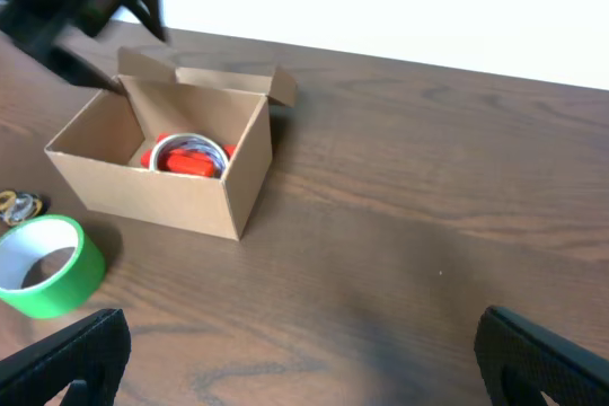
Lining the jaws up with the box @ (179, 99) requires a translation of 14 centimetres left and 0 centimetres up.
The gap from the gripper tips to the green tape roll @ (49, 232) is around 38 centimetres.
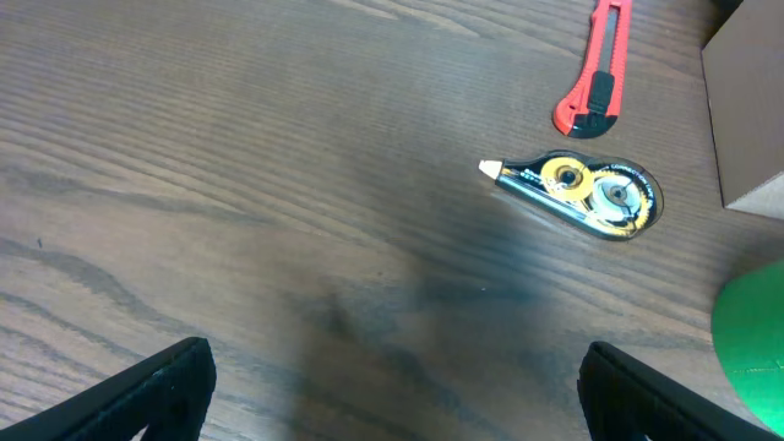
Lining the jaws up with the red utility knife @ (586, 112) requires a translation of 13 centimetres right and 2 centimetres up.
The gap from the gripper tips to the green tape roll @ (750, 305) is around 20 centimetres.
